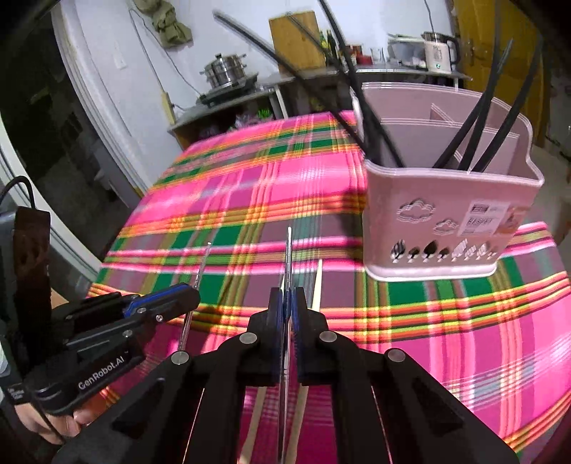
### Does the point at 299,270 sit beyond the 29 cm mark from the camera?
Nope

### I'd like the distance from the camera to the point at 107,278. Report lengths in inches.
11.7 in

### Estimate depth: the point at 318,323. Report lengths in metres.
0.089 m

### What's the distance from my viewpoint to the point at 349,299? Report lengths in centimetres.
17.7 cm

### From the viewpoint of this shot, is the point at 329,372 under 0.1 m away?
Yep

